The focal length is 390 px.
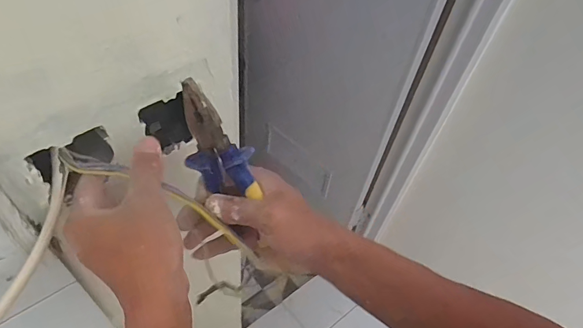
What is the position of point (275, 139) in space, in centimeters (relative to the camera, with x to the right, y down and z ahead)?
(-6.7, -9.1, 150.8)

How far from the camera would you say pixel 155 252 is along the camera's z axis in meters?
0.252

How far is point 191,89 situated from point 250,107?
1229 millimetres

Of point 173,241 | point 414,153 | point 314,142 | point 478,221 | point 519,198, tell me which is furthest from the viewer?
point 314,142

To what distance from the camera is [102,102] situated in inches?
11.34

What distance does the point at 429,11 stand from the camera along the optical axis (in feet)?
2.882

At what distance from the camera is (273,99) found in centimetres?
141.9

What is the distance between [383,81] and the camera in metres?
1.084

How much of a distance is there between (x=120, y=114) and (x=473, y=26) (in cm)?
76.2

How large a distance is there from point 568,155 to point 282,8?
85.3 centimetres

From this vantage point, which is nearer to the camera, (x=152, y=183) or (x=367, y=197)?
(x=152, y=183)

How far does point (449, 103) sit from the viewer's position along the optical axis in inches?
37.80

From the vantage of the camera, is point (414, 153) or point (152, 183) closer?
point (152, 183)

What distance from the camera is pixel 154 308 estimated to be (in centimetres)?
24.1

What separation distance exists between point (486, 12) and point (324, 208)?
2.915 ft

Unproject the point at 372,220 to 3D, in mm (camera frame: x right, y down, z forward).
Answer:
(284, 203, 1381)

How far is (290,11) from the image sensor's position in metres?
1.196

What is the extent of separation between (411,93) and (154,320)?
92.0cm

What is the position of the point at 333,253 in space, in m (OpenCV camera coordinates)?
(0.037, 0.081, 0.344)

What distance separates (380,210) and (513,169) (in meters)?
0.559

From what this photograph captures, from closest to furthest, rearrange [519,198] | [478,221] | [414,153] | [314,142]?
[519,198] < [478,221] < [414,153] < [314,142]

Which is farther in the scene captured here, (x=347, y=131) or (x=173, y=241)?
(x=347, y=131)

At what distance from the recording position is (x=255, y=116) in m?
1.515
